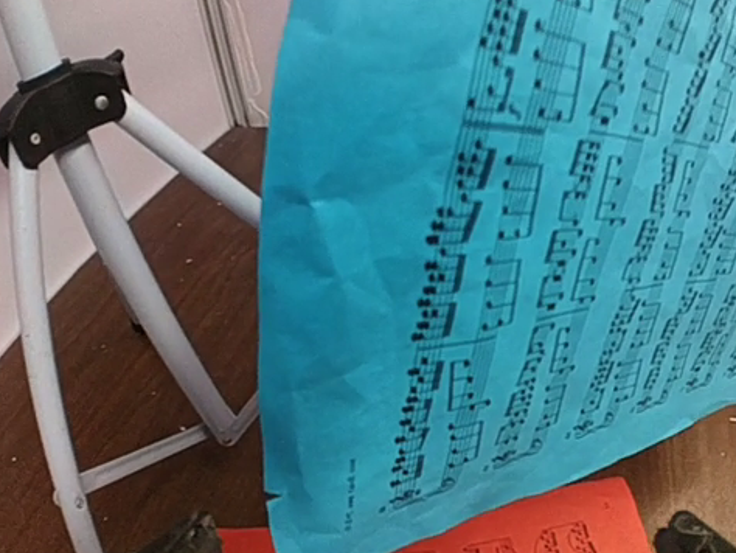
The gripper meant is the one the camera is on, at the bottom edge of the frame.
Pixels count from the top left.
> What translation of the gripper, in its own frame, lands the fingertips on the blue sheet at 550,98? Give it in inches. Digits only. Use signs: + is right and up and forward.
(+1, +3, +2)
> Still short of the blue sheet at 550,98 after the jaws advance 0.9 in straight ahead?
Yes
